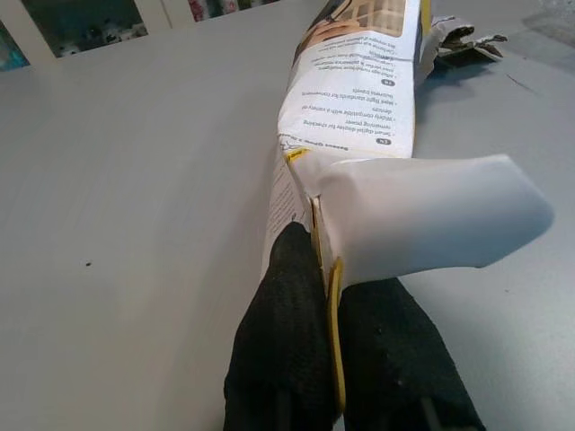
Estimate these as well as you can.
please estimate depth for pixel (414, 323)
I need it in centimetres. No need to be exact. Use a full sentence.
Relative to the camera, pixel (414, 323) sits at a depth of 6 centimetres.
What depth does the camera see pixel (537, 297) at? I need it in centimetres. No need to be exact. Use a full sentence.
Pixel (537, 297) is at a depth of 13 centimetres.
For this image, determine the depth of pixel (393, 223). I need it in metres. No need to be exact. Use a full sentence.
Seen from the camera, pixel (393, 223) lies at a depth of 0.06 metres.
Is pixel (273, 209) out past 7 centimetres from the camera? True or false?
True.
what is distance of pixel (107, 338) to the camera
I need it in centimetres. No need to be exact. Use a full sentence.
Looking through the camera, pixel (107, 338) is about 16 centimetres away.
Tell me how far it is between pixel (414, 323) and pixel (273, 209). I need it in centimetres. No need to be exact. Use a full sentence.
Going straight from pixel (414, 323) to pixel (273, 209) covers 8 centimetres.
